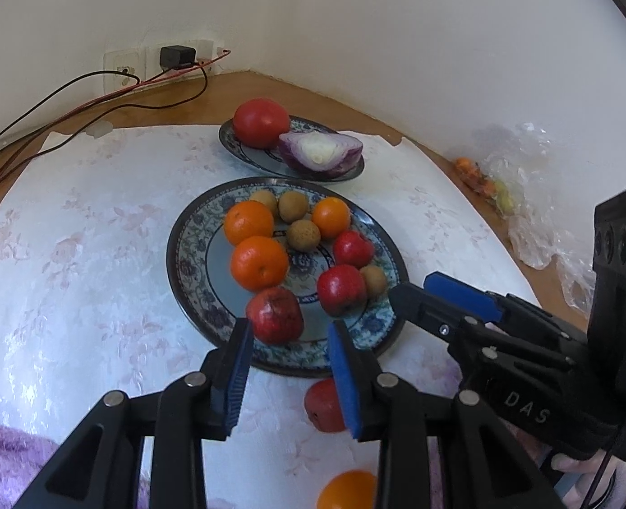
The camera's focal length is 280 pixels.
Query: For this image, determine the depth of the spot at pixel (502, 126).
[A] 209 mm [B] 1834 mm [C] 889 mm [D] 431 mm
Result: [D] 431 mm
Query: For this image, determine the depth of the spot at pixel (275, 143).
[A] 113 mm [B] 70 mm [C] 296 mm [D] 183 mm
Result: [C] 296 mm
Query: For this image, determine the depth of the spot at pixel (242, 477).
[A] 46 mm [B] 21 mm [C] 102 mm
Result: [C] 102 mm
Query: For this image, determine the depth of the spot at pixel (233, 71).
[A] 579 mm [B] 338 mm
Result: [A] 579 mm
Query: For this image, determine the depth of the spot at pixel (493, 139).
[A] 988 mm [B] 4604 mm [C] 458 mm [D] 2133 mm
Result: [C] 458 mm
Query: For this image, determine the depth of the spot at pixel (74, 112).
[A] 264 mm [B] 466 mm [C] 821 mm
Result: [A] 264 mm
